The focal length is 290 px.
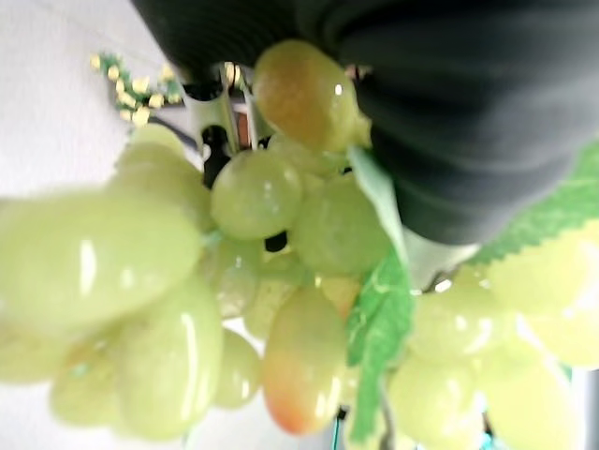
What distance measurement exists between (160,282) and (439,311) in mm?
82

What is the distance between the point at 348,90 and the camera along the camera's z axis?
0.302ft

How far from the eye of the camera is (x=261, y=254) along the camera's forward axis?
11.2 cm

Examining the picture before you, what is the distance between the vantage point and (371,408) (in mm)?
87

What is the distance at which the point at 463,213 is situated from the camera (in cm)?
6.8

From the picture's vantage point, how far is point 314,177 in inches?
4.17

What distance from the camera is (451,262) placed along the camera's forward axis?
0.083m

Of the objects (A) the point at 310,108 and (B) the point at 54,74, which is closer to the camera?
(A) the point at 310,108

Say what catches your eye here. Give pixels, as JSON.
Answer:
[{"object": "grapes", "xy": [234, 281]}]

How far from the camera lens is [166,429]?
76mm

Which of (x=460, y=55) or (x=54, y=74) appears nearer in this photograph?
(x=460, y=55)

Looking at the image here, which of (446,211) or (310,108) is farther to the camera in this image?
(310,108)

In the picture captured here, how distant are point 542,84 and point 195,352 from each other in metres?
0.093

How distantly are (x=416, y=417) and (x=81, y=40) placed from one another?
87.4 cm

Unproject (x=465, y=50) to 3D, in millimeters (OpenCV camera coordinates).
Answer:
(26, -32, 49)

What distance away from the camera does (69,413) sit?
0.083 meters

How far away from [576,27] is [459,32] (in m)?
0.017

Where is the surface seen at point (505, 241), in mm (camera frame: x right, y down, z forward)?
(61, 0, 90)
